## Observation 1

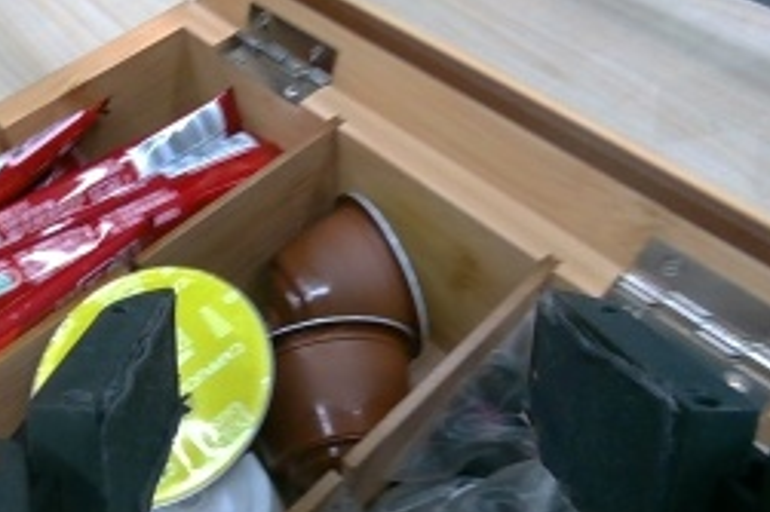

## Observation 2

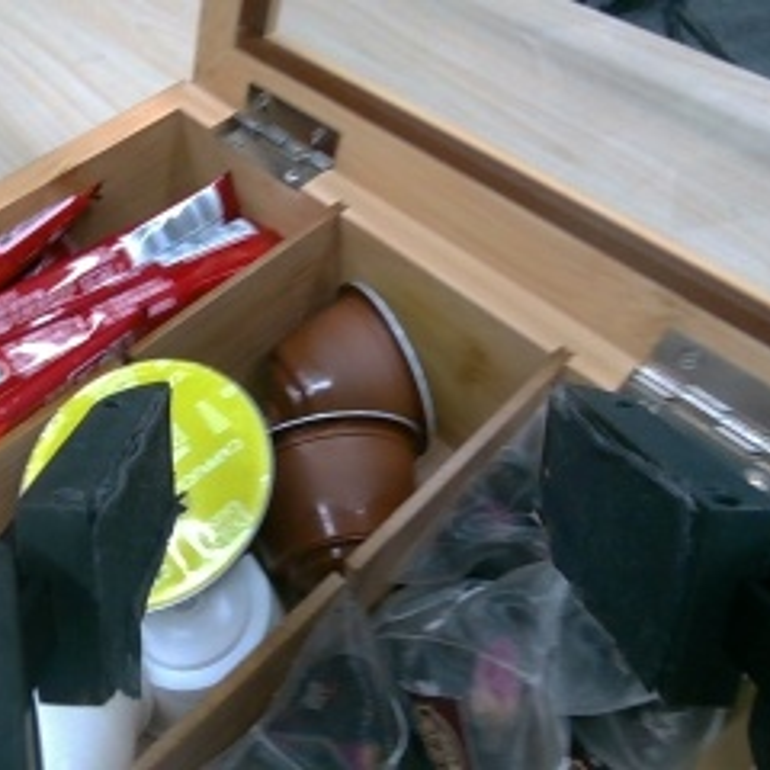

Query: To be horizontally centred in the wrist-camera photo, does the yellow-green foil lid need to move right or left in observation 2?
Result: right
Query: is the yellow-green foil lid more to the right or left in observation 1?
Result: left
